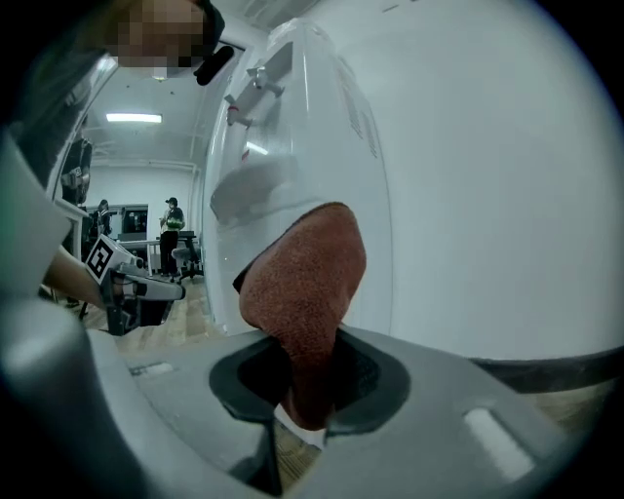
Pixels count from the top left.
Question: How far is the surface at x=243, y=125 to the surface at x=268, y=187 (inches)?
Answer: roughly 11.1 in

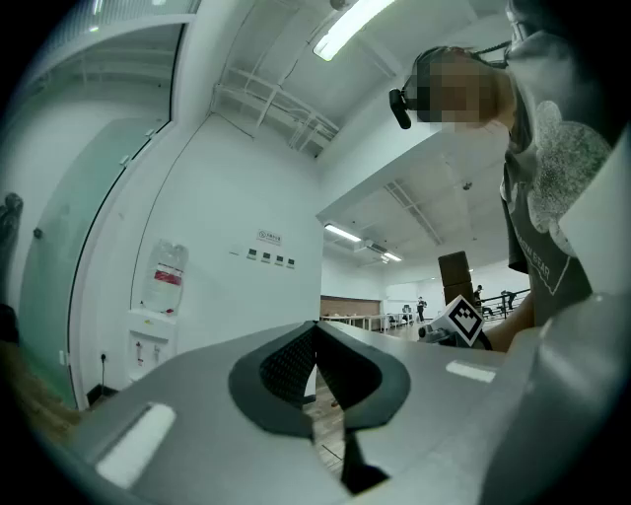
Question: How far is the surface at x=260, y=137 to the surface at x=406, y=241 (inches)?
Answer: roughly 203.6 in

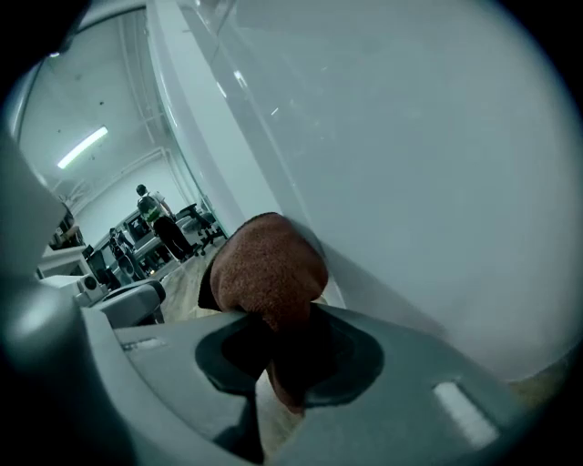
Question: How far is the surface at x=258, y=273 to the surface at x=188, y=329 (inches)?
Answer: roughly 2.0 in

